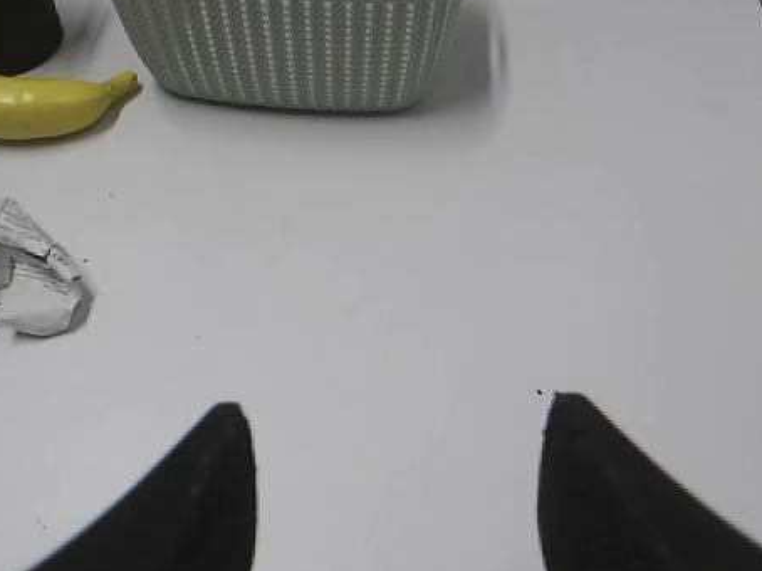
Input: Should a rope on the paper seen at <39, 304> be pulled leftwards to centre it in the frame? Format: JSON
Output: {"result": "no"}
Input: In normalised coordinates running from -1 at the left edge to +1 at the right edge, is the basket seen at <266, 12>'s horizontal coordinate positive or negative? Format: JSON
Output: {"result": "negative"}
